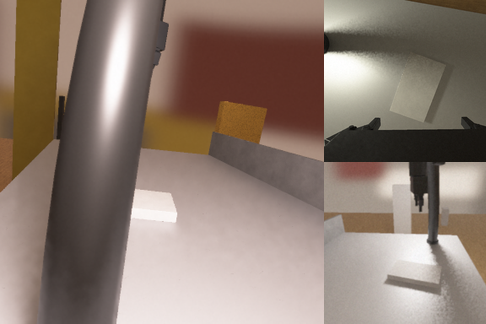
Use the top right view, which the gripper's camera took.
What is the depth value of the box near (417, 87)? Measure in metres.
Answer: roughly 0.438 m
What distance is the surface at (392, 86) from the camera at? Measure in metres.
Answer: roughly 0.474 m
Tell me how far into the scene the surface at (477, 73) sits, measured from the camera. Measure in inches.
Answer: roughly 17.0 in
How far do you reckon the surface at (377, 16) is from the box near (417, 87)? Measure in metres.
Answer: roughly 0.297 m
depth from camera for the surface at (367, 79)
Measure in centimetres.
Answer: roughly 48.2 cm
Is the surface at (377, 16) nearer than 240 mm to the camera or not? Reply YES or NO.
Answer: NO
